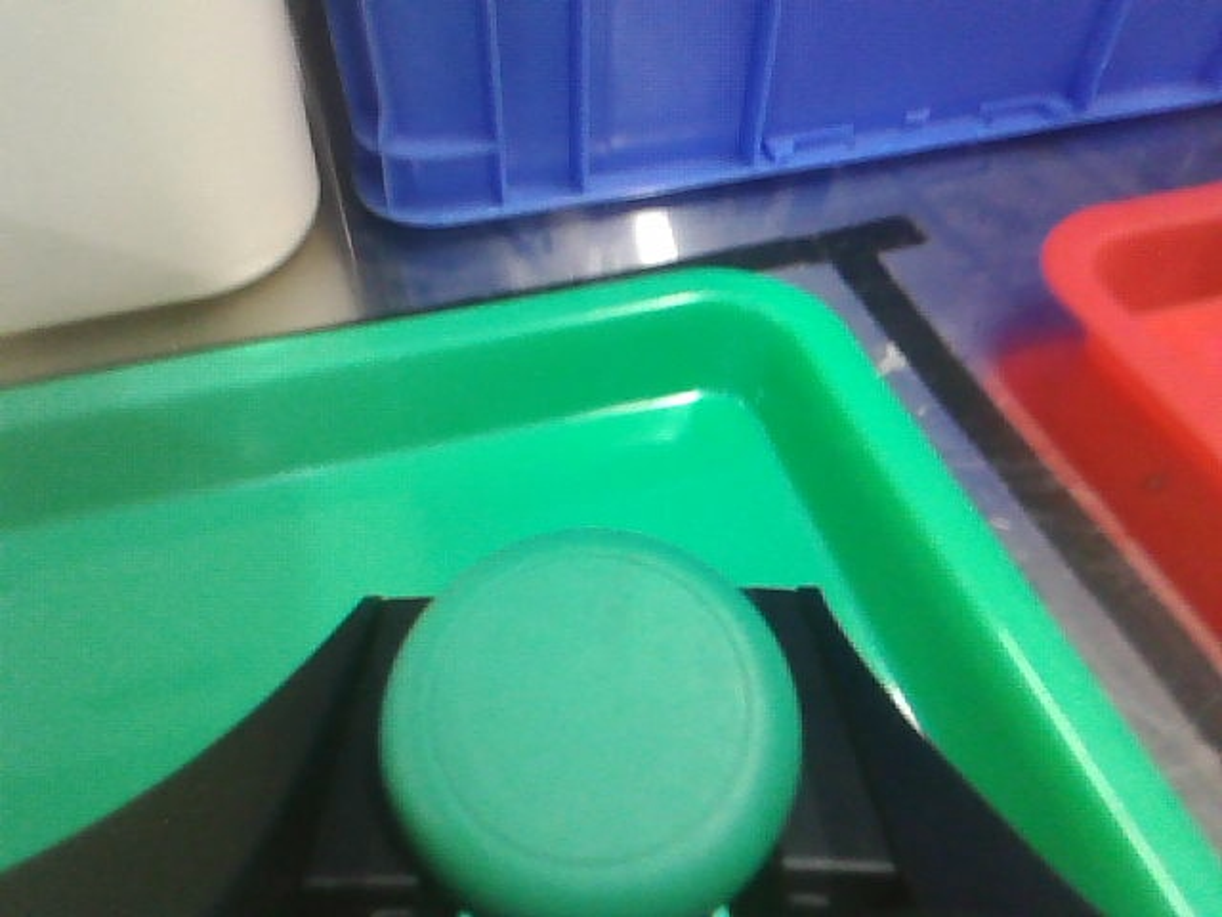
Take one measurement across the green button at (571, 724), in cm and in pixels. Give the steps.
True size ≈ 3.5 cm
Edge pixels: (382, 724), (799, 724)
Size in the image = 799 - 382 = 417 px
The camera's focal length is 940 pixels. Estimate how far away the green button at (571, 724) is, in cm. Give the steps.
Distance from the camera = focal length · true size / size in the image = 940 · 3.5 / 417 = 7.9 cm
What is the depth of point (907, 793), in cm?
7.8
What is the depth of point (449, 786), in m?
0.08
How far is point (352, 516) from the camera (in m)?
0.25
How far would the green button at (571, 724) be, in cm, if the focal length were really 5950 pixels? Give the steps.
Distance from the camera = focal length · true size / size in the image = 5950 · 3.5 / 417 = 49.9 cm
